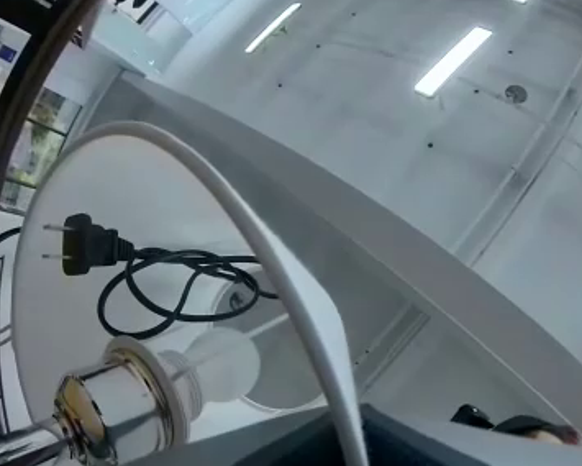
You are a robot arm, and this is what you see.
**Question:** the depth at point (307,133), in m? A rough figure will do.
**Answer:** 3.43 m.

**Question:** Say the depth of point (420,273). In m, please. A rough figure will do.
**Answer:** 0.95 m.

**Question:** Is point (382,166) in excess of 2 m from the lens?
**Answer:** Yes.

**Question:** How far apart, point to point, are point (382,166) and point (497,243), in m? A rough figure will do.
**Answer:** 1.52 m.

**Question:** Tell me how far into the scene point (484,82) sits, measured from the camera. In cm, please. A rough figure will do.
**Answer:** 228 cm.

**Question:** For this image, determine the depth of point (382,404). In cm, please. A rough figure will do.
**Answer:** 181 cm.

